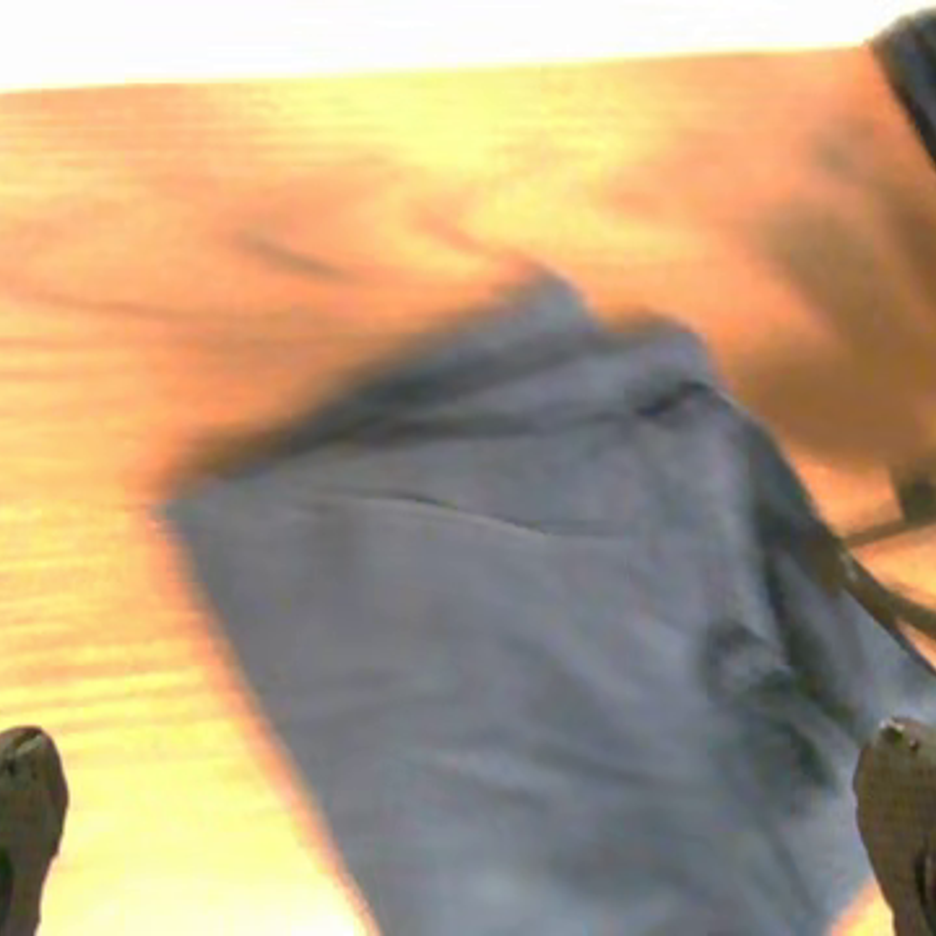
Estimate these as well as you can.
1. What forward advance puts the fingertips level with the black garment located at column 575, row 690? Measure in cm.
21.1
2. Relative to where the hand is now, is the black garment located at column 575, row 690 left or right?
right
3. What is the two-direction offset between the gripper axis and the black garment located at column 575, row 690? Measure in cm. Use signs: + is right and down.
4.8, 17.0
